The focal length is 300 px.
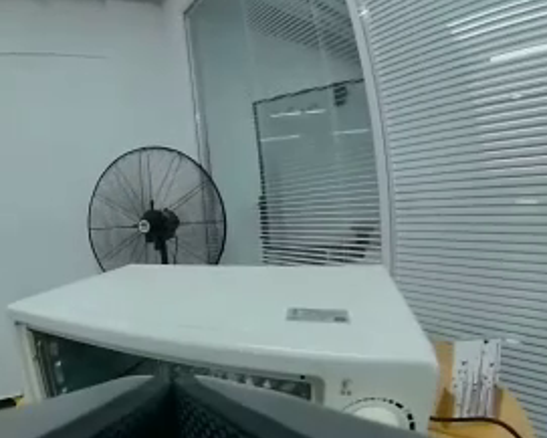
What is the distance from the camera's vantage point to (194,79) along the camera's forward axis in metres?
1.692

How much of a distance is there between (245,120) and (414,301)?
41.32 inches

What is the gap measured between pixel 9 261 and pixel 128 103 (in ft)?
3.881

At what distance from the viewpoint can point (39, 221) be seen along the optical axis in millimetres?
1324

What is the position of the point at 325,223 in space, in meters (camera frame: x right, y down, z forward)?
(0.198, 0.015, 1.186)

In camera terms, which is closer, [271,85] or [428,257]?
[428,257]

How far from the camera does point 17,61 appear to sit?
121.4cm

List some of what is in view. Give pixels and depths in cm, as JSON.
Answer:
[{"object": "oven", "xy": [229, 323], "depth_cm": 24.4}]

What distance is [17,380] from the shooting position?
3.900 feet

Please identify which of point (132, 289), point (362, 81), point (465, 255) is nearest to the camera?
point (132, 289)

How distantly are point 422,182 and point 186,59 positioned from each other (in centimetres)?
149.1

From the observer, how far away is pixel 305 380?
203 mm

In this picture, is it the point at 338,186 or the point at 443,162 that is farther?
the point at 338,186

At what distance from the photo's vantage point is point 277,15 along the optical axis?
3.918 ft

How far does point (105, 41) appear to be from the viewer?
5.144ft

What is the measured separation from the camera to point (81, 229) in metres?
1.482

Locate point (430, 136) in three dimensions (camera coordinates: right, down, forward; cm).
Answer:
(44.4, -22.5, 84.6)

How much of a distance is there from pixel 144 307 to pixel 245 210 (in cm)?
126.0
